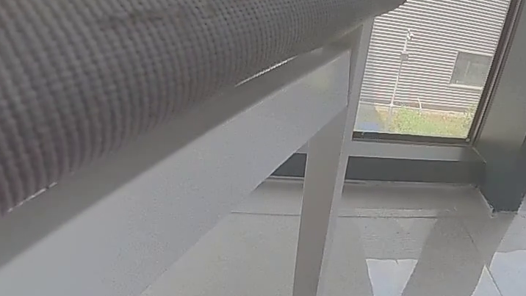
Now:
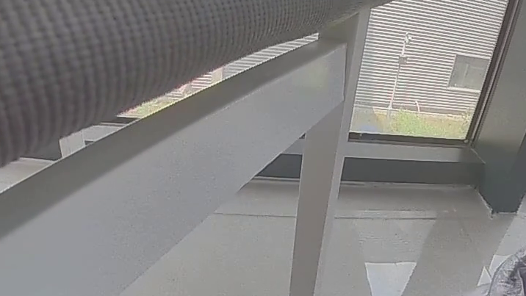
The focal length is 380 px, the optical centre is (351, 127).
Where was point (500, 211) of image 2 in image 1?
[501, 210]
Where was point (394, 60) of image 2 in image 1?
[396, 59]
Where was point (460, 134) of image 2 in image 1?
[462, 133]
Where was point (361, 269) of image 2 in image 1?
[363, 267]
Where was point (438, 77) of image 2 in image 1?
[440, 75]
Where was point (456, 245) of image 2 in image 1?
[457, 243]
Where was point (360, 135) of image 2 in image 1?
[363, 134]
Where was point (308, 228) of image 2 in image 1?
[312, 228]
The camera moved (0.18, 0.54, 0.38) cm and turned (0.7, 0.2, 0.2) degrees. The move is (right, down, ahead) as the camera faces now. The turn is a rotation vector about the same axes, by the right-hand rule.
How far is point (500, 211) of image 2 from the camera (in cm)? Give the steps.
In image 1: (501, 210)
Lens distortion: too large to triangulate
Estimated depth ≈ 74.2 cm
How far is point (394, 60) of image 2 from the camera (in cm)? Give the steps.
In image 1: (396, 59)
Lens distortion: small
Corrected for the turn = (396, 59) rotated by (-0.7, -0.2, -0.2) degrees = (394, 64)
Parallax in y = 64 - 60 = 4 px, too small to triangulate
Estimated depth ≈ 72.6 cm
